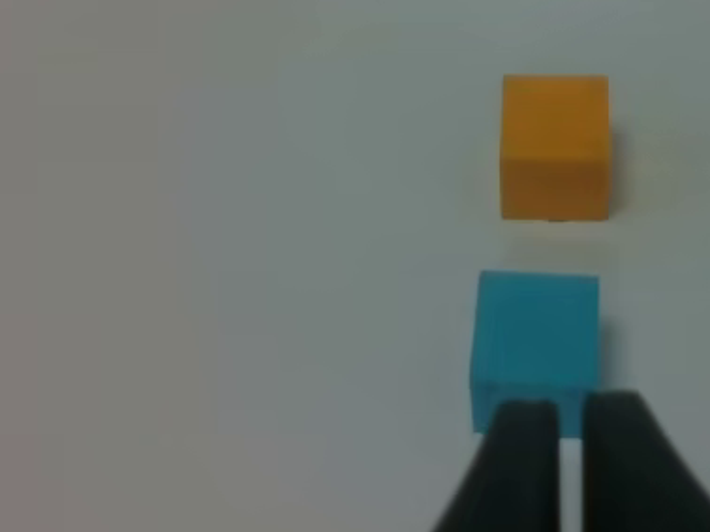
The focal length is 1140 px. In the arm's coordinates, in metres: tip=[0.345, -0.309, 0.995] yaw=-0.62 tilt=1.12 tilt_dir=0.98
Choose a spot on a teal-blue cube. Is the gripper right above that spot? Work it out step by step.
Teal-blue cube: pixel (538, 341)
Where the gripper would land: below the picture
Error right in the picture ~ -0.001 m
Error up in the picture ~ 0.144 m
Picture right, in the arm's axes = (cos(yaw), sin(yaw)) = (cos(-0.62), sin(-0.62)) = (0.814, -0.581)
Picture up, in the arm's axes = (-sin(yaw), cos(yaw)) = (0.581, 0.814)
Move = error right * picture right + error up * picture up = -0.001 * (0.814, -0.581) + 0.144 * (0.581, 0.814) = (0.083, 0.118) m
New position = tip + move = (0.345, -0.309) + (0.083, 0.118) = (0.428, -0.191) m
Distance to move = sqrt(0.083**2 + 0.118**2) = 0.144 m
Lined up (within 0.02 m)? 0.144 >= 0.02, so no
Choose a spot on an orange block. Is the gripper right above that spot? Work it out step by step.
Orange block: pixel (553, 115)
Where the gripper would land: below the picture
Error right in the picture ~ 0.008 m
Error up in the picture ~ 0.238 m
Picture right, in the arm's axes = (cos(yaw), sin(yaw)) = (cos(-0.62), sin(-0.62)) = (0.814, -0.581)
Picture up, in the arm's axes = (-sin(yaw), cos(yaw)) = (0.581, 0.814)
Move = error right * picture right + error up * picture up = 0.008 * (0.814, -0.581) + 0.238 * (0.581, 0.814) = (0.145, 0.189) m
New position = tip + move = (0.345, -0.309) + (0.145, 0.189) = (0.490, -0.120) m
Distance to move = sqrt(0.145**2 + 0.189**2) = 0.238 m
Lined up (within 0.02 m)? 0.238 >= 0.02, so no
